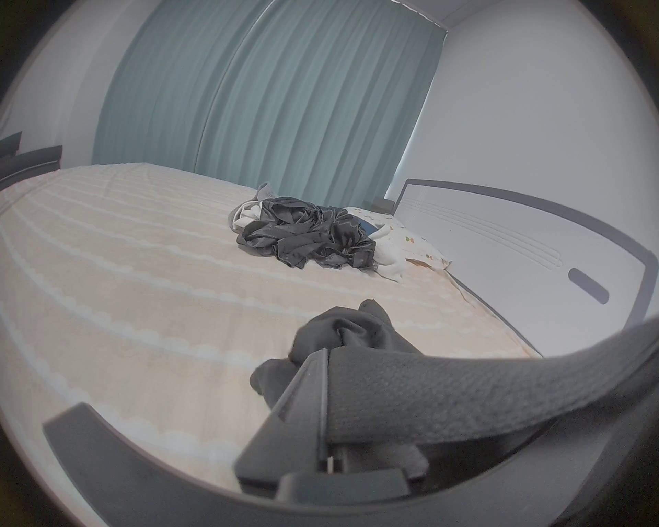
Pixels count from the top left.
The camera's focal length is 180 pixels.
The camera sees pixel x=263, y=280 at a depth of 0.25 metres.
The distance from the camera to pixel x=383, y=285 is 0.40 metres.
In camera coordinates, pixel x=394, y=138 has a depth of 1.35 metres.
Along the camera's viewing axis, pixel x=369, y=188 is 1.57 metres out.
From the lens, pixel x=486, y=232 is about 0.57 metres away.
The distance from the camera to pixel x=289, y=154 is 1.31 metres.
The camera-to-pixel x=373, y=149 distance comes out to 1.38 metres.
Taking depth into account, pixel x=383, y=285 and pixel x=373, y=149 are 1.47 metres apart.
